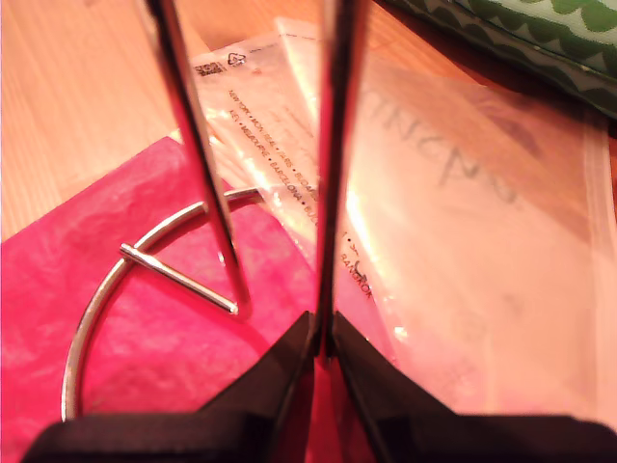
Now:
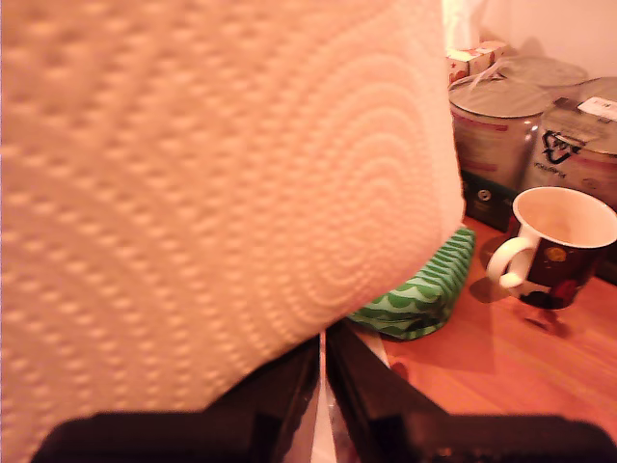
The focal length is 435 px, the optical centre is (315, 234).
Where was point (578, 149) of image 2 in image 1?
out of view
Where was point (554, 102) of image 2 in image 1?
out of view
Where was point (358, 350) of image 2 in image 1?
on the gripper
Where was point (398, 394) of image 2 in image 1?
on the gripper
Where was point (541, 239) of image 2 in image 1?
out of view
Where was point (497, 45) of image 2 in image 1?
out of view
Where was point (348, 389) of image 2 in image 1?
on the gripper
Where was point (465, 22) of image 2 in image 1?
out of view
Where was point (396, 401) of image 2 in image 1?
on the gripper
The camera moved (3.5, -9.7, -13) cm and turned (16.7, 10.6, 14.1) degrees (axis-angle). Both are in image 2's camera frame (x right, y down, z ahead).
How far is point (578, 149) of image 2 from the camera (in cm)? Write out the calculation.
Same point in image 1: out of view, so can't triangulate
Depth ≈ 38.0 cm
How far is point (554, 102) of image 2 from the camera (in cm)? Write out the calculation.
Same point in image 1: out of view, so can't triangulate
Depth ≈ 44.3 cm
